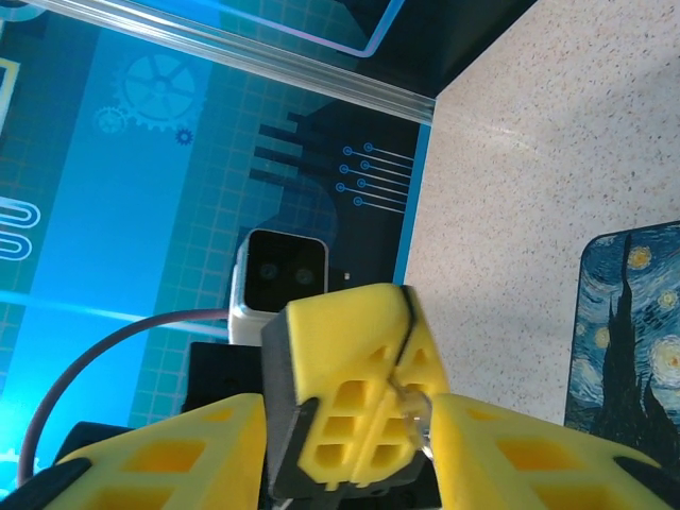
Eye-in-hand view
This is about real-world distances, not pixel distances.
**The point at x=291, y=468 is how far from the point at x=313, y=270?**
10.3 cm

**Determine the distance from the point at x=334, y=347 to the point at x=607, y=241.**
20.1 cm

**Is the point at x=607, y=241 less than 30 cm from the camera?**
Yep

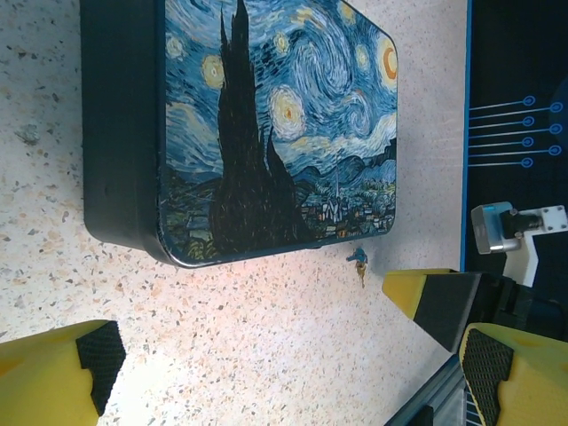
**The point at x=122, y=373 is how far from the point at x=108, y=272?**
5.3 cm

**Determine the distance from the point at x=418, y=214 to the point at x=180, y=318.**
36.8 cm

**Is the point at x=418, y=214 less than 20 cm from the camera?**
Nope

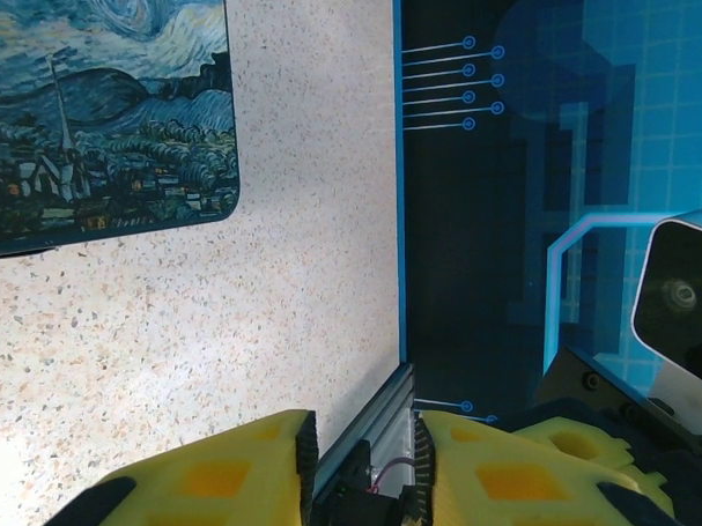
**The point at x=308, y=118 is how far from the point at x=537, y=245?**
39.6 cm

**Determine the distance from the point at x=530, y=130 to the point at x=627, y=143.**
12.2 cm

**Is the point at x=530, y=130 less than 40 cm from the camera?**
Nope

